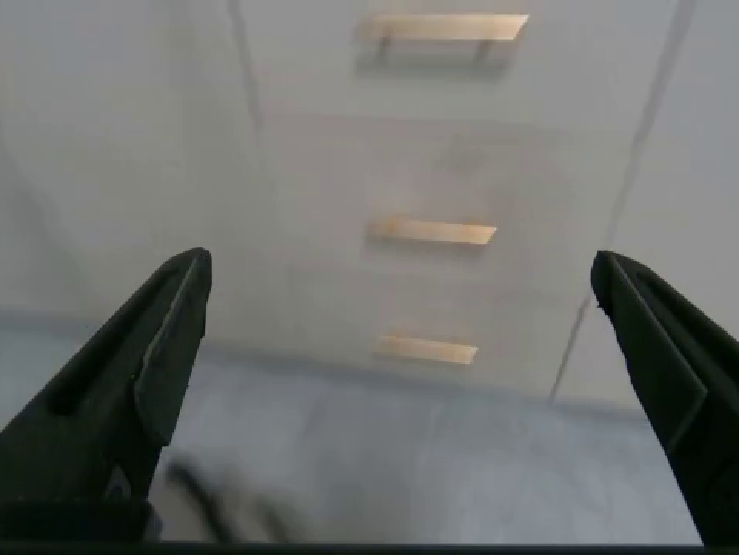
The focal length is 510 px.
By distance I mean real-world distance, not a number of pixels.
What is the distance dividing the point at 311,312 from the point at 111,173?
1.121 feet

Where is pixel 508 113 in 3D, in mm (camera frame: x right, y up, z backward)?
(141, 165, -506)

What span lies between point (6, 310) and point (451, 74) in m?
0.996

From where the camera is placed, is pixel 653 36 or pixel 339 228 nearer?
pixel 653 36

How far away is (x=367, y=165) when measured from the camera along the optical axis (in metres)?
0.584

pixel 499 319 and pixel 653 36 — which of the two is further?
pixel 499 319

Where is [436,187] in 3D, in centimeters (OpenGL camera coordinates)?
(7.8, 10.5, -58.5)

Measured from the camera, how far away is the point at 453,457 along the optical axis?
0.769 m

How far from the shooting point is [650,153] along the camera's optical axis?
50.4 cm

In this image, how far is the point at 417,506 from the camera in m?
0.736

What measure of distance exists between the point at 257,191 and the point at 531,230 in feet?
1.118

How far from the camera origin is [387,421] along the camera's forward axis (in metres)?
0.817

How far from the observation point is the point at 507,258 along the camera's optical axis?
2.085 feet

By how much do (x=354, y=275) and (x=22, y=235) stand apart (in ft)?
1.818

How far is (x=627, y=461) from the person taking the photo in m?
0.745

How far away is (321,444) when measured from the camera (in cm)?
79.7

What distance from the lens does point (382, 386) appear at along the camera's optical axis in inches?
34.07

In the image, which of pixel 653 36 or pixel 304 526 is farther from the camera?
pixel 304 526

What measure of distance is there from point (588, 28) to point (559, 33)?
0.95 inches

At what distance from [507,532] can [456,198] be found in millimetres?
479

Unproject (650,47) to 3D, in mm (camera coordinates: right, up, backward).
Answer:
(248, 203, -440)
